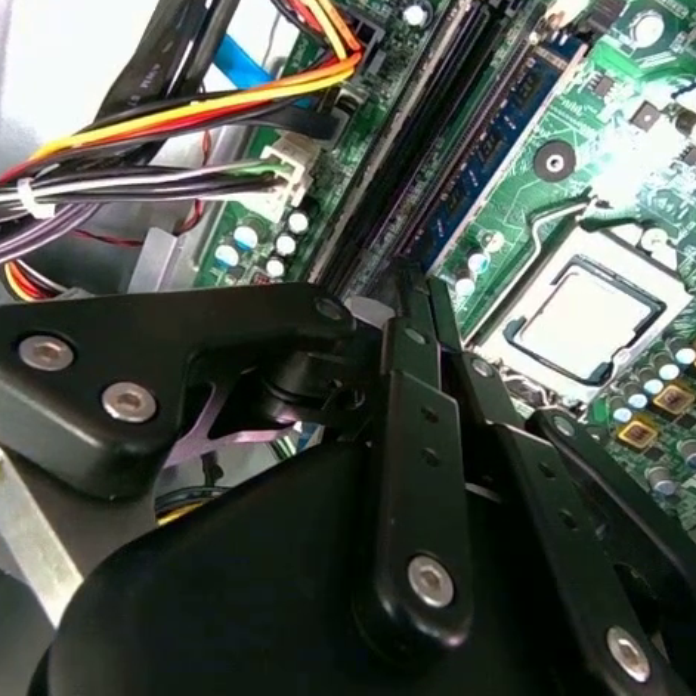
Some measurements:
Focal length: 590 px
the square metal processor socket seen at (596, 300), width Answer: Just about 5cm.
